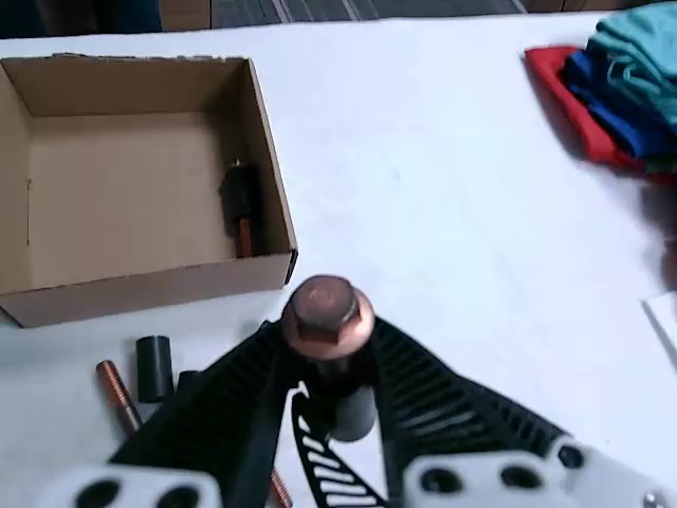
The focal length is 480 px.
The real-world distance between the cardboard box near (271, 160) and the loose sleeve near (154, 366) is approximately 14 centimetres.
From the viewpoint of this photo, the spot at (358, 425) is 14 centimetres away.
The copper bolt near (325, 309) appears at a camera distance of 11 centimetres.
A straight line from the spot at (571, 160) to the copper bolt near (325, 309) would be 39 centimetres long.
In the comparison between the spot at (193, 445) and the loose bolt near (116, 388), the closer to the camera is the spot at (193, 445).
